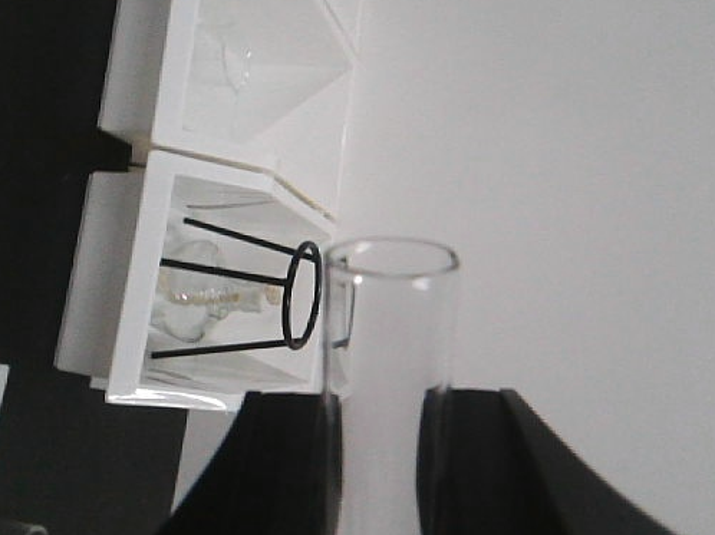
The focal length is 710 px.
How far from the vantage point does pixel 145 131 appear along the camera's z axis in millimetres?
445

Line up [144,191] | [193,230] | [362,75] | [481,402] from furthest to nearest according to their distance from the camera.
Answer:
[362,75], [193,230], [144,191], [481,402]

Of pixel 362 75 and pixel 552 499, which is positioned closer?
pixel 552 499

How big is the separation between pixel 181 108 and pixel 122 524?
0.328 metres

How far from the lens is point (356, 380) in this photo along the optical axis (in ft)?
0.358

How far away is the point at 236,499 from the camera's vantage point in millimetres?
88

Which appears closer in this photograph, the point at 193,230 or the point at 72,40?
the point at 72,40

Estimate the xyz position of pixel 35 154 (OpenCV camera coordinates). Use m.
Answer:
(-0.184, -0.065, 0.415)

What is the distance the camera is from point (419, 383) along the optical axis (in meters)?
0.109

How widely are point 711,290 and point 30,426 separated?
1.688 feet

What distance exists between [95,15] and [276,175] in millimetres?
148

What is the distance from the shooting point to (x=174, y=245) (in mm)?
537

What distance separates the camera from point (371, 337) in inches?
4.32

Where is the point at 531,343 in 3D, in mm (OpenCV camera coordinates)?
(149, 65, 607)

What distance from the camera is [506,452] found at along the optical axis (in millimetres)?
100

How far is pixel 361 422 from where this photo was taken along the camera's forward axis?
4.24 inches

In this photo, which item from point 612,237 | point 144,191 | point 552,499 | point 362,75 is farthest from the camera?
point 362,75

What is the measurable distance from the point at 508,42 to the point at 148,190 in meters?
0.364

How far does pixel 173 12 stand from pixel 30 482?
29.7 cm

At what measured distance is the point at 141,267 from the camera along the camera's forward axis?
0.430 metres

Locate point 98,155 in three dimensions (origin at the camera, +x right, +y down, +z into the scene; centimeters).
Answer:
(-16.6, -7.2, 46.2)

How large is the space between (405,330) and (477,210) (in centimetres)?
52.9

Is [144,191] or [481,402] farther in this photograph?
[144,191]
